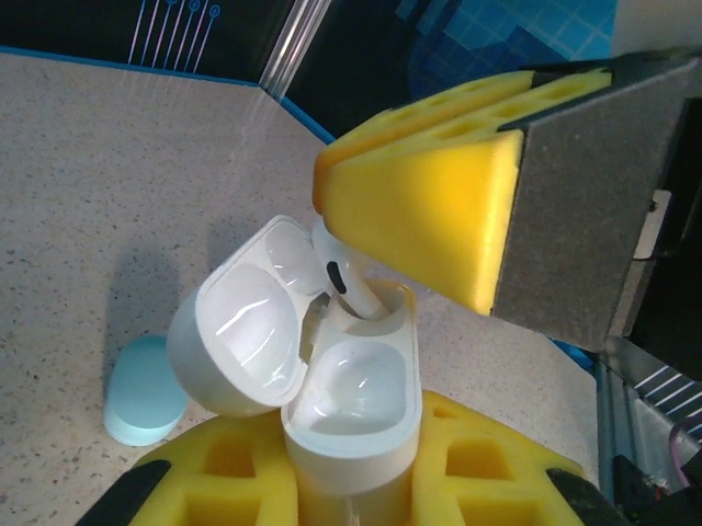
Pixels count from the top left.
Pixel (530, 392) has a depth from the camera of 47.3 centimetres.
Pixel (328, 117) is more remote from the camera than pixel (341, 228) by 68.4 centimetres.
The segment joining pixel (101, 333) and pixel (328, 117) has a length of 60.9 centimetres.
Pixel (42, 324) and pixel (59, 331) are 1.0 centimetres apart.
